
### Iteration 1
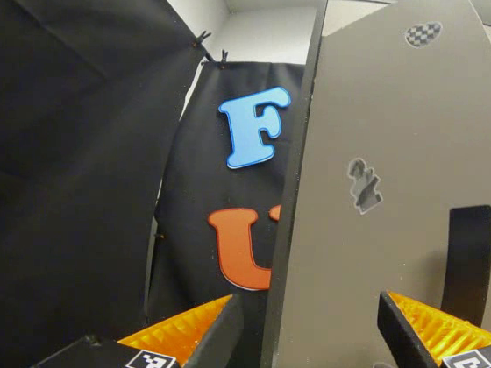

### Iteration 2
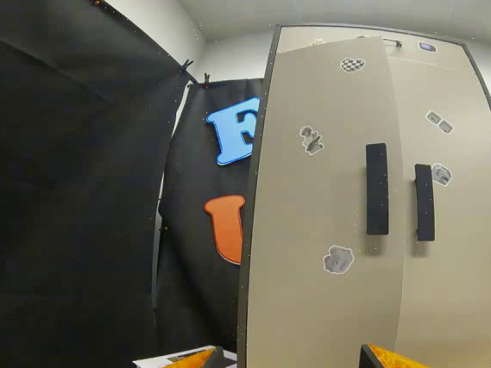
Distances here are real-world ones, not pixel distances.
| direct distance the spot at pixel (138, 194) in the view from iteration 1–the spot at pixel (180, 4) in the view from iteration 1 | 132.0 cm |
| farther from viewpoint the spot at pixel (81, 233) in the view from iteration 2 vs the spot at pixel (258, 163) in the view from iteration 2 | the spot at pixel (81, 233) in the view from iteration 2 |
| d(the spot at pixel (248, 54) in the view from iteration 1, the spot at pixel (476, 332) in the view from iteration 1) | 185.6 cm |
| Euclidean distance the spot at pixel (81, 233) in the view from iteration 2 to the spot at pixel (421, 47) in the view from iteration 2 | 103.5 cm |
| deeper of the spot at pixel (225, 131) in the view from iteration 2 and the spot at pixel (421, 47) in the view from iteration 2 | the spot at pixel (225, 131) in the view from iteration 2 |
